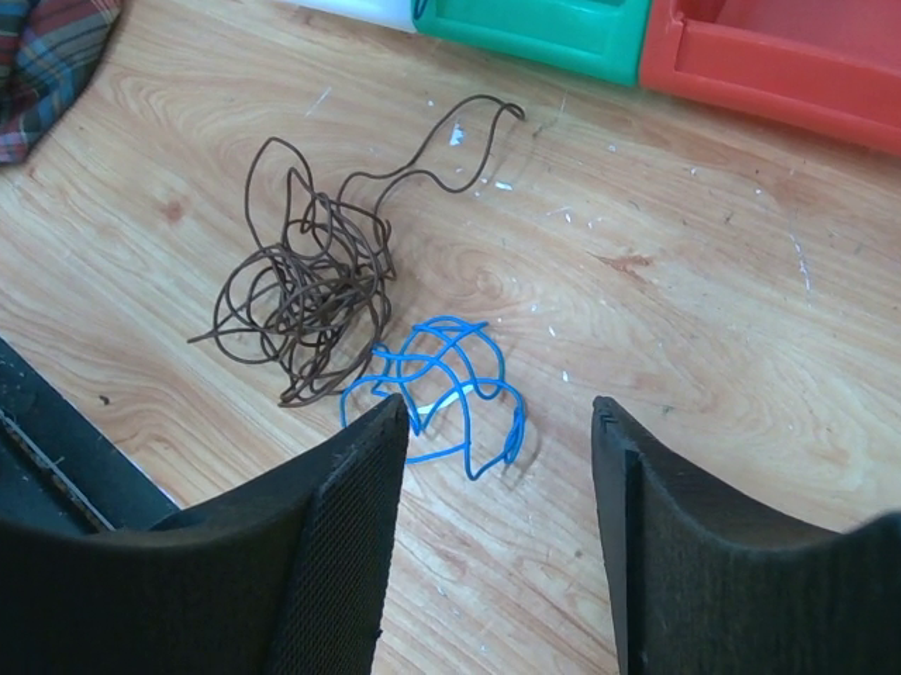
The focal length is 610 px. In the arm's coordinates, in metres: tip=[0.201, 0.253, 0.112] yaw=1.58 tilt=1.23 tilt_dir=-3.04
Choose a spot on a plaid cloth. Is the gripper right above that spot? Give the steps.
Plaid cloth: pixel (19, 48)
Spot straight below the gripper: (574, 469)
Error right in the image ~ -0.341 m
Error up in the image ~ 0.265 m
Image right, in the arm's axes = (cos(yaw), sin(yaw)) = (cos(1.58), sin(1.58)) = (-0.009, 1.000)
Image up, in the arm's axes = (-sin(yaw), cos(yaw)) = (-1.000, -0.009)
Move = error right * image right + error up * image up = -0.341 * (-0.009, 1.000) + 0.265 * (-1.000, -0.009) = (-0.262, -0.343) m
Goal = tip + move = (0.201, 0.253) + (-0.262, -0.343) = (-0.061, -0.090) m
Length of the move = sqrt((-0.262)**2 + (-0.343)**2) = 0.432 m
Lined up (within 0.02 m)? 0.432 >= 0.02, so no
